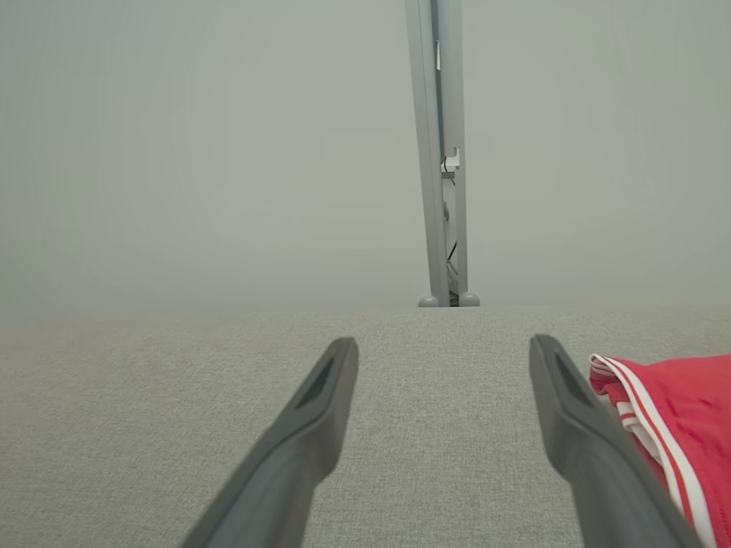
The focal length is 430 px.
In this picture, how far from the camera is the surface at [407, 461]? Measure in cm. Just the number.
27.8
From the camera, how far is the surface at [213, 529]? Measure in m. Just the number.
0.062
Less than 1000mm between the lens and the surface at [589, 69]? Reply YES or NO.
YES.
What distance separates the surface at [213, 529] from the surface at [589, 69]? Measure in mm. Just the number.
744
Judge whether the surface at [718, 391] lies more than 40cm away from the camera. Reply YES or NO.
NO.
